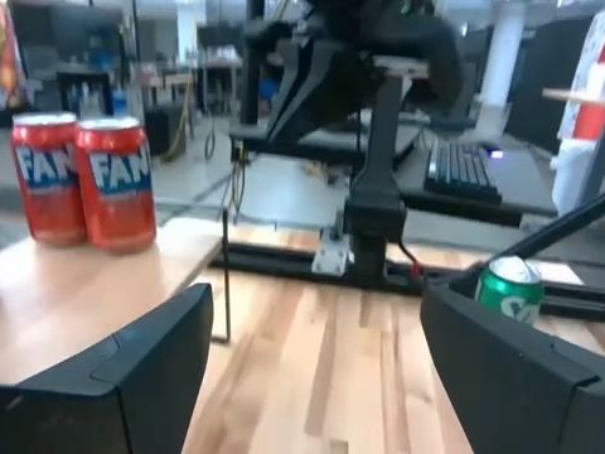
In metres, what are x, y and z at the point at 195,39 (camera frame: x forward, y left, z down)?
(4.999, 1.329, -2.323)

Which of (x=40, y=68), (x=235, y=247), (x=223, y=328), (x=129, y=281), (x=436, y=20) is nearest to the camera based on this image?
(x=436, y=20)

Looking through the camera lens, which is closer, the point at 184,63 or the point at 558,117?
the point at 558,117

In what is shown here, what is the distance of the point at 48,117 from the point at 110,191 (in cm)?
10.4

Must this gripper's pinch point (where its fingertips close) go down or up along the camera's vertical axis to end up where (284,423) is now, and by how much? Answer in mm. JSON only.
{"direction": "down", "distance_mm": 172}

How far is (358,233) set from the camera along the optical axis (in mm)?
613

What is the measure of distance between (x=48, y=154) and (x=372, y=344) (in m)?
0.41

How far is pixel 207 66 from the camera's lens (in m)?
5.16

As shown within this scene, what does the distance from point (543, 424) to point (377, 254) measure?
565mm

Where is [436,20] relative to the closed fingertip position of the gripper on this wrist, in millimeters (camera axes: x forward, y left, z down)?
(128, -72, -138)

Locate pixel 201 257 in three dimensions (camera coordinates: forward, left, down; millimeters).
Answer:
(394, 100, 30)

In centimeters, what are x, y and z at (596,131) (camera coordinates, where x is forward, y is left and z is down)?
(315.7, -220.0, -71.2)

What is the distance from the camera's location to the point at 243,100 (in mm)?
1085

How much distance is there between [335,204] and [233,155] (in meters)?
2.25

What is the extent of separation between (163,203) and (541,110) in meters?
3.82

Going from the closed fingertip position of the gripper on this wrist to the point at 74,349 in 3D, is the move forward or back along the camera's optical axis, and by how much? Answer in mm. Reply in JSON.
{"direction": "forward", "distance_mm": 154}

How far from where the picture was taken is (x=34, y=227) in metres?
0.38

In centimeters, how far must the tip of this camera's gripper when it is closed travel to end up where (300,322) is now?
45.3

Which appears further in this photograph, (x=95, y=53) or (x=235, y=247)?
(x=95, y=53)

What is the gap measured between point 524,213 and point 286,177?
3.19m

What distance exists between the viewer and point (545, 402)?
2.56 inches

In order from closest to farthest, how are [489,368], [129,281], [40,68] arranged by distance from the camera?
[489,368], [129,281], [40,68]

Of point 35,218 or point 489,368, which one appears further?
point 35,218

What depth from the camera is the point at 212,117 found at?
18.156 ft

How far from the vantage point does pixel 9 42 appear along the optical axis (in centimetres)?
456.5

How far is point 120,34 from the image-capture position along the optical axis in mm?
3798

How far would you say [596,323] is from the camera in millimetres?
590
